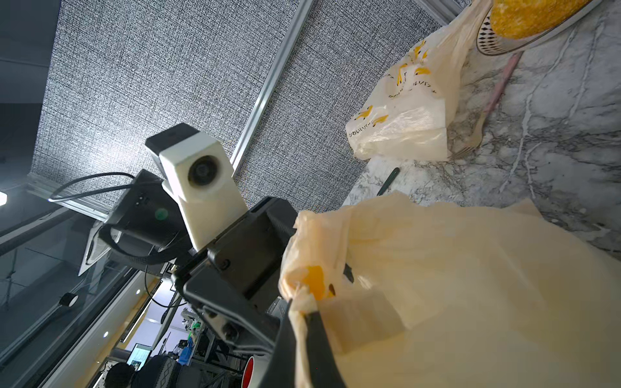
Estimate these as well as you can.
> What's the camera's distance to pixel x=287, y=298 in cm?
9.8
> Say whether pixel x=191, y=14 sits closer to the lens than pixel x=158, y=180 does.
No.
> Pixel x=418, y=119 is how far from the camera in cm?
41.1
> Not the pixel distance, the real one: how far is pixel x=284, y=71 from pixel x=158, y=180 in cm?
58.5
